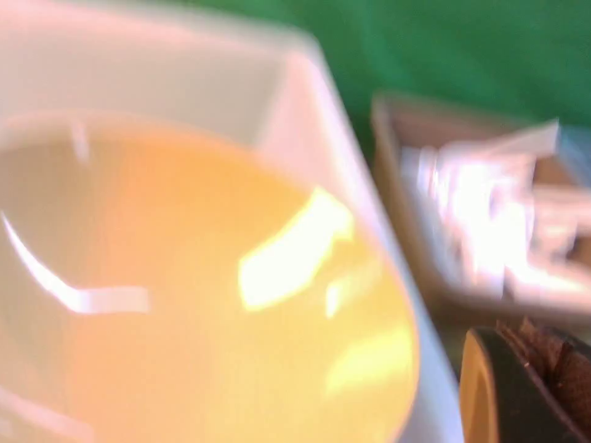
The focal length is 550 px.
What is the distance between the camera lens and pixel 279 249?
299 millimetres

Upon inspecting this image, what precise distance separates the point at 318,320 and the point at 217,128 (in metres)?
0.337

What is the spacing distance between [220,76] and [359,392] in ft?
1.241

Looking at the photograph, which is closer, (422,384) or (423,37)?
(422,384)

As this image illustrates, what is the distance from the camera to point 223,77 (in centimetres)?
53.0

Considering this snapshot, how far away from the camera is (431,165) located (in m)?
0.592

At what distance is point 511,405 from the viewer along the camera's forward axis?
0.085 meters

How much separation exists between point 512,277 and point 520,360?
1.446 feet

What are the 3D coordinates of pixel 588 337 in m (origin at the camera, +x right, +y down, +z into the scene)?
(0.268, 0.106, 0.505)

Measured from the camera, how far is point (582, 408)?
87 millimetres

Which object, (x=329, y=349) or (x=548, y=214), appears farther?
(x=548, y=214)

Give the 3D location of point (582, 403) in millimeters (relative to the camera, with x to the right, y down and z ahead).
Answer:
(45, 29, 87)

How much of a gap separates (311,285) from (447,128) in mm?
434

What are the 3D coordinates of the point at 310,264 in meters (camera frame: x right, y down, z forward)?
(0.008, 0.023, 0.288)

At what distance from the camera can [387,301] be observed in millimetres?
251

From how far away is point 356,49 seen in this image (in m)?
0.612

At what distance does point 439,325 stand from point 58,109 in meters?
0.404

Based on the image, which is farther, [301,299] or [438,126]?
[438,126]

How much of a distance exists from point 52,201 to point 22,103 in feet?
1.005

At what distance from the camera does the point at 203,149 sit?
0.300 m

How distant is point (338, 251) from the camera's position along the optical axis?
0.924 feet
